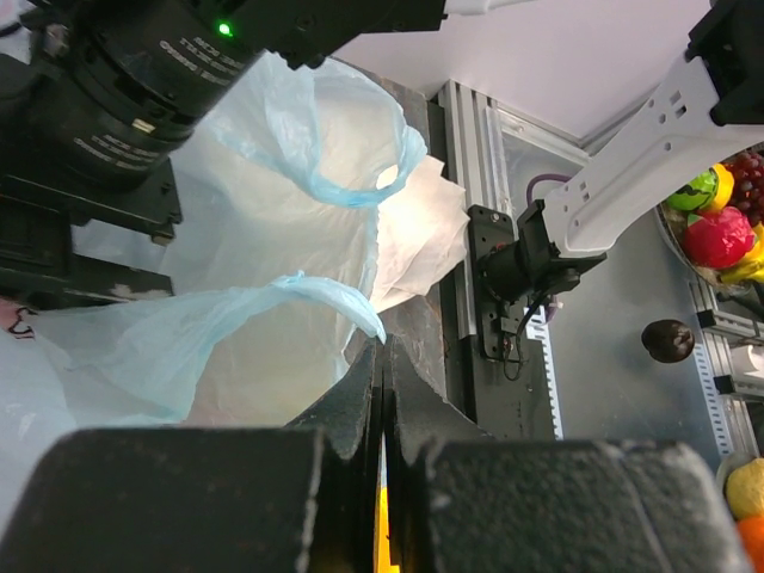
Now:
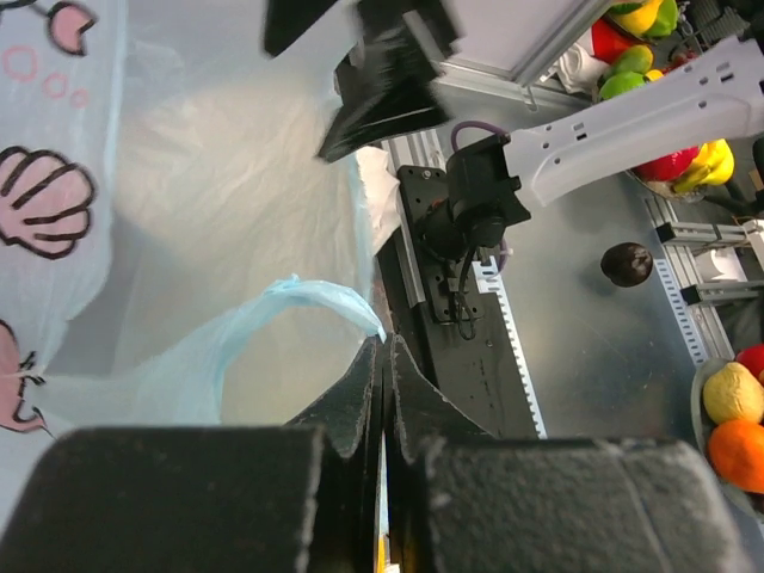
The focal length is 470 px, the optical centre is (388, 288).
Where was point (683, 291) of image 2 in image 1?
[716, 379]
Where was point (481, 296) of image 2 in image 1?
[528, 342]
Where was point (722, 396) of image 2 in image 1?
[748, 491]
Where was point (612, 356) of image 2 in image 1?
[642, 427]
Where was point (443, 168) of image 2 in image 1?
[509, 215]
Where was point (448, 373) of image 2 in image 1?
[487, 409]
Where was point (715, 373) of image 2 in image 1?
[742, 466]
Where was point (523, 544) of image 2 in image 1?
on the gripper
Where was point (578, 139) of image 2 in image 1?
moved
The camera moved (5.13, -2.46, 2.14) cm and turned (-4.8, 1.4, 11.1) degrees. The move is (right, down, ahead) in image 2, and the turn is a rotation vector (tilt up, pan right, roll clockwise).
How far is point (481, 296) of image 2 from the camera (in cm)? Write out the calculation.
Same point in image 1: (528, 342)
Lens distortion: small
With the camera's turn undone = (528, 342) rotated by (4.8, -1.4, -11.1) degrees = (519, 276)
Disparity in x = 519 - 481 = 38 px
Pixels from centre = 519 - 388 = 131 px
Depth = (focal length * move right - pixels from centre * move ahead) / disparity = (470 * 5.13 - 131 * 2.14) / 38 = (2411.1 - 280.34) / 38 = 2130.76 / 38 = 56.1 cm
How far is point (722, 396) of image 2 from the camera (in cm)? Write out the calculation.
Same point in image 1: (748, 491)
Lens distortion: small
With the camera's turn undone = (748, 491) rotated by (4.8, -1.4, -11.1) degrees = (748, 375)
Disparity in x = 748 - 722 = 26 px
Pixels from centre = 748 - 388 = 360 px
Depth = (focal length * move right - pixels from centre * move ahead) / disparity = (470 * 5.13 - 360 * 2.14) / 26 = (2411.1 - 770.4) / 26 = 1640.7 / 26 = 63.1 cm
